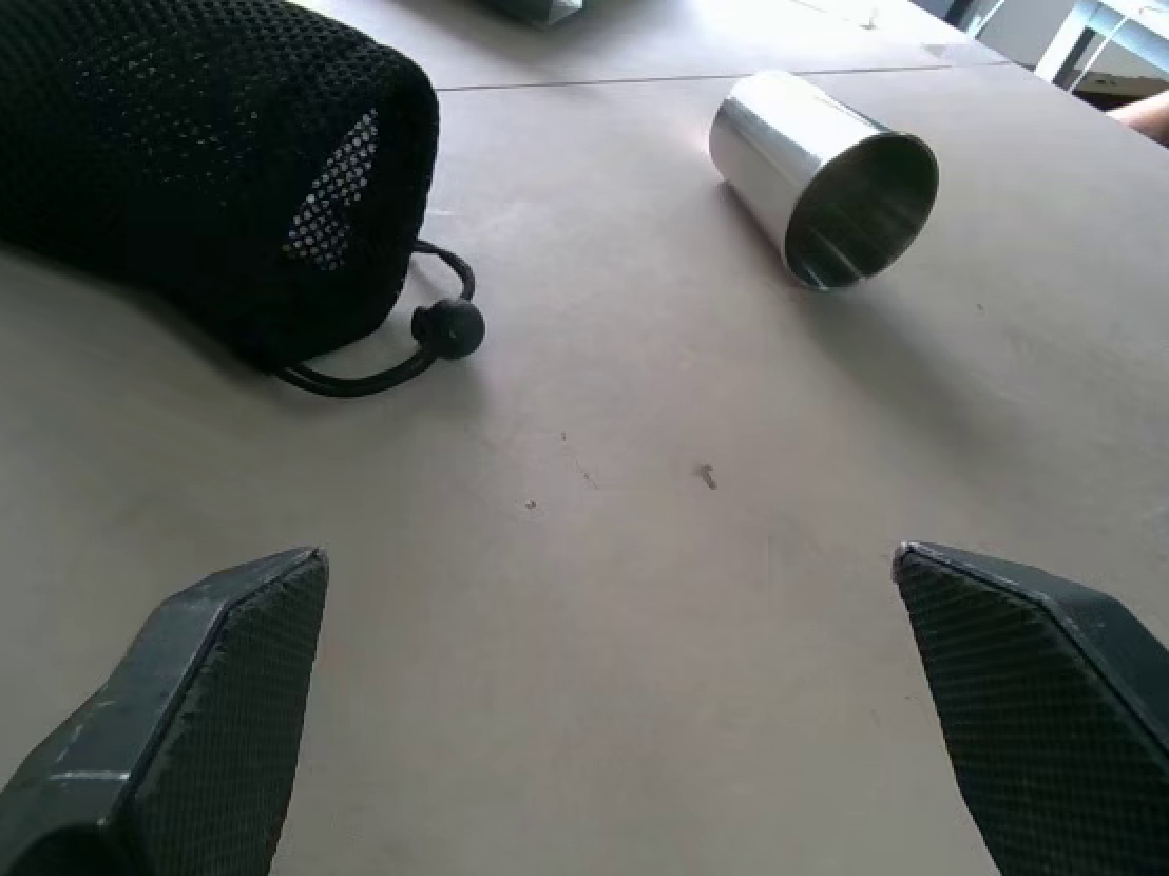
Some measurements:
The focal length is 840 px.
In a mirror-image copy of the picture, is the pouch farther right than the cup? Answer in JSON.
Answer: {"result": "yes"}
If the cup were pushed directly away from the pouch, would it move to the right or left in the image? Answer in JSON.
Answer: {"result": "right"}
